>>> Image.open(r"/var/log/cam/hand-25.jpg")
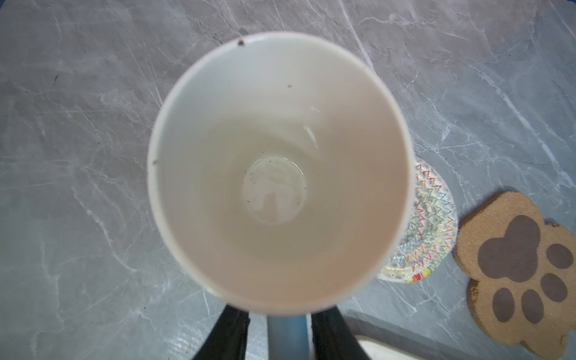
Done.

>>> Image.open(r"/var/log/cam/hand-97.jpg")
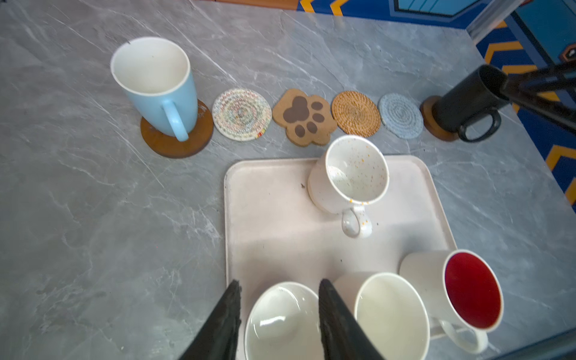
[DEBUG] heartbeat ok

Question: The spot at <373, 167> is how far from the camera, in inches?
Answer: 11.4 inches

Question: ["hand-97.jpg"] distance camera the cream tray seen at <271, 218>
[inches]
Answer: 12.3 inches

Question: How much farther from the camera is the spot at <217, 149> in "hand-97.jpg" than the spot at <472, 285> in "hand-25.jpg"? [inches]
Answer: 6.6 inches

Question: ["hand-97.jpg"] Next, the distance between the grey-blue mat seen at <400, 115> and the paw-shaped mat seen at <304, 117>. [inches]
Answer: 8.7 inches

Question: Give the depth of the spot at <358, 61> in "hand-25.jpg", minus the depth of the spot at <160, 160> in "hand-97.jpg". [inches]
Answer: -9.7 inches

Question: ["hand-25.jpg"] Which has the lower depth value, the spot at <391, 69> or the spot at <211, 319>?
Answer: the spot at <211, 319>

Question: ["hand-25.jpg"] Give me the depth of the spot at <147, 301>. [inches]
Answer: 6.2 inches

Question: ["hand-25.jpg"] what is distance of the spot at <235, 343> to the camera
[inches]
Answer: 2.6 inches

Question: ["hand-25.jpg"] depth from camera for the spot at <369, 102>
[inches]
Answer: 2.9 inches

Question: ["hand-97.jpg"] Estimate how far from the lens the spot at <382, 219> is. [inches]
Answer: 13.7 inches

